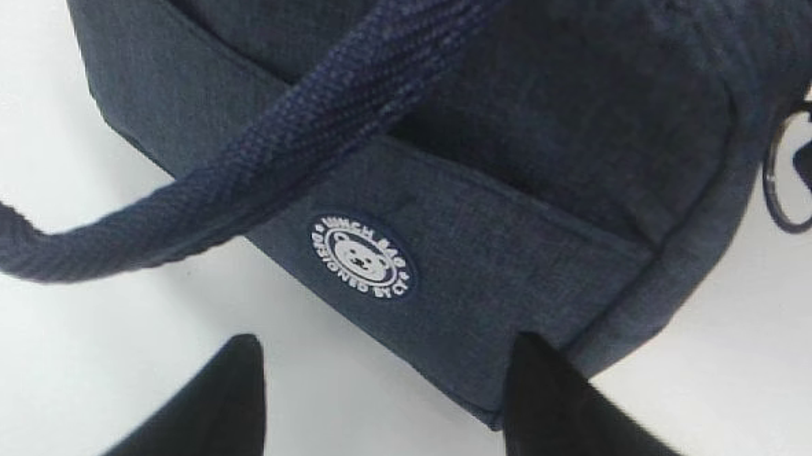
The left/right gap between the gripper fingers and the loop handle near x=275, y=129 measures 1.7 centimetres left.
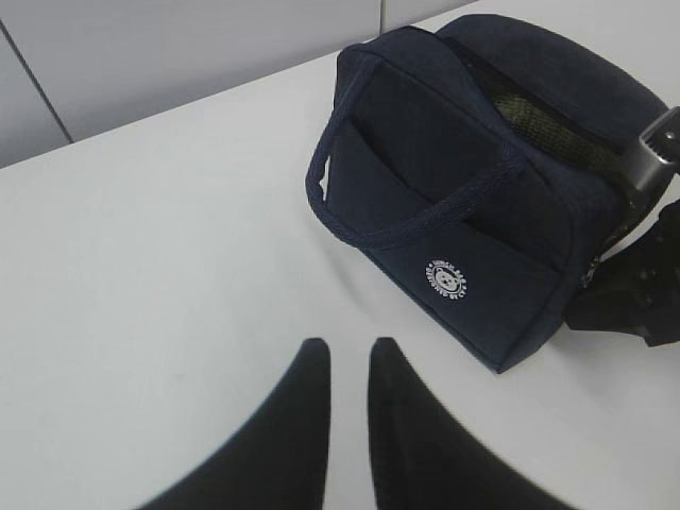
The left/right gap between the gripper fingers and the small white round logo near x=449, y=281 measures 7.6 centimetres right.
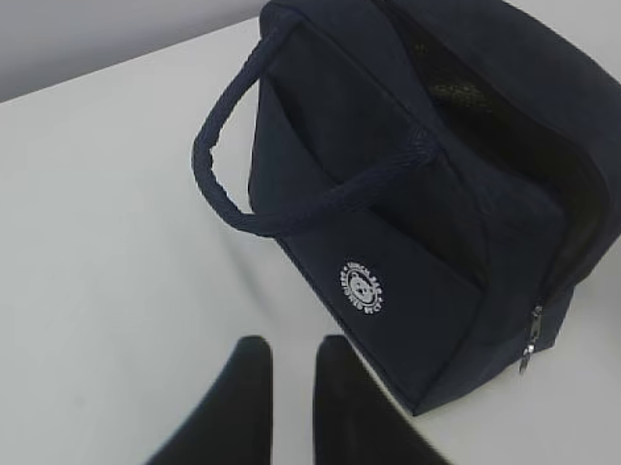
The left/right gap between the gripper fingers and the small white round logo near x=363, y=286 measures 4.4 centimetres right.
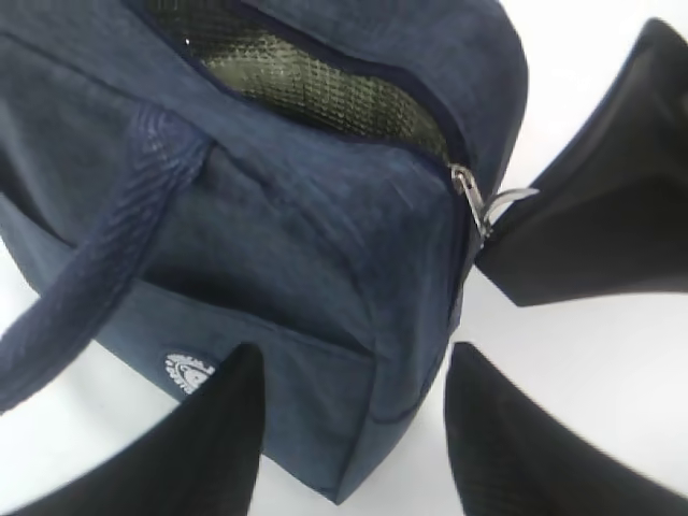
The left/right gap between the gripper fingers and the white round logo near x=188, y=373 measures 6.2 centimetres left.
